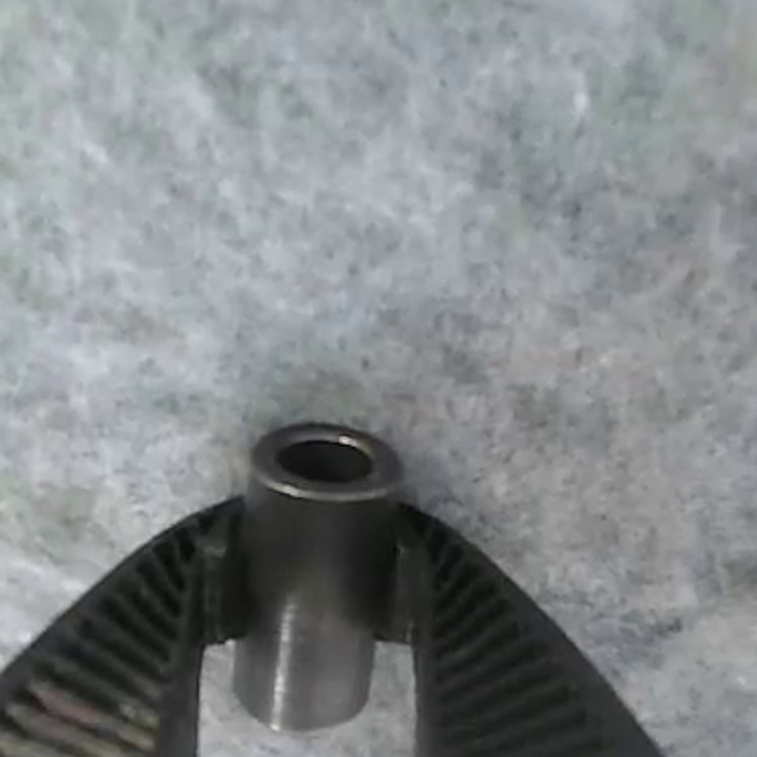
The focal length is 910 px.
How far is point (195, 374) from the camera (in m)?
0.111
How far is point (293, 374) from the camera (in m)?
0.111
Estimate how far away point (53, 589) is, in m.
0.122
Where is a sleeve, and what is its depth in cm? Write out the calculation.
Location: (309, 605)
Endpoints: (319, 425), (319, 727)
Apparent span = 727 - 425 = 302 px
Actual span ≈ 3.7 cm
Depth = focal length · actual span / apparent span = 910 · 3.7 / 302 = 11.1 cm
